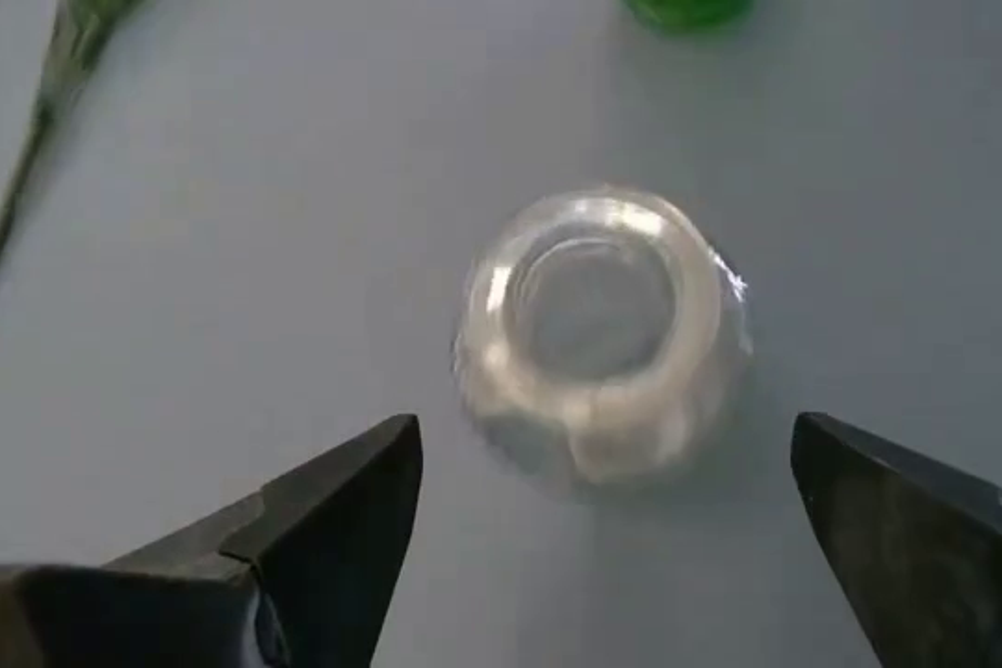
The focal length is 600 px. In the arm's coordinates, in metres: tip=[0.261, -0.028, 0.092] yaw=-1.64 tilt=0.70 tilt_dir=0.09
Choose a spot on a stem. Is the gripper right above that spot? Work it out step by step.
Stem: at (45, 119)
Spot straight below the gripper: (623, 491)
Error right in the image ~ -0.264 m
Error up in the image ~ 0.175 m
Image right, in the arm's axes = (cos(yaw), sin(yaw)) = (cos(-1.64), sin(-1.64)) = (-0.069, -0.998)
Image up, in the arm's axes = (-sin(yaw), cos(yaw)) = (0.998, -0.069)
Move = error right * image right + error up * image up = -0.264 * (-0.069, -0.998) + 0.175 * (0.998, -0.069) = (0.193, 0.251) m
Goal = tip + move = (0.261, -0.028) + (0.193, 0.251) = (0.454, 0.223) m
Length of the move = sqrt(0.193**2 + 0.251**2) = 0.317 m
Lined up (within 0.02 m)? 0.317 >= 0.02, so no
